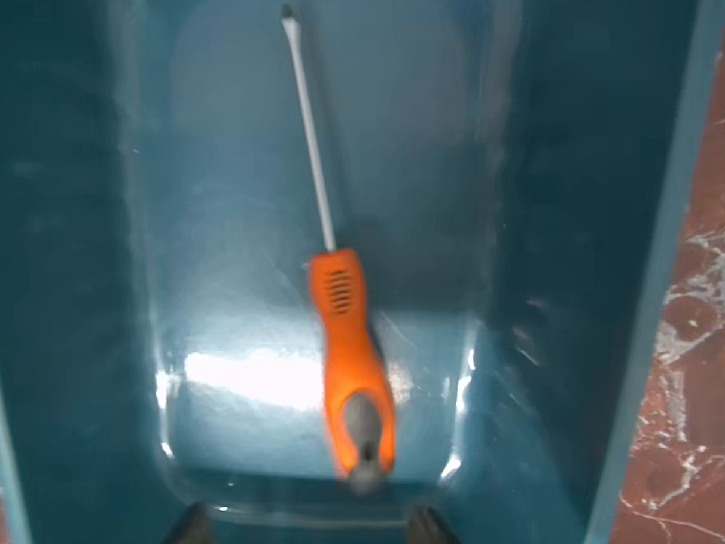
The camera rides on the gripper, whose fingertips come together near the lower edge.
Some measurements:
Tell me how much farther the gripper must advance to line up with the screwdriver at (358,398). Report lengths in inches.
2 in.
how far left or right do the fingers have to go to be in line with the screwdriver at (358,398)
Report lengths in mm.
Right 16 mm.
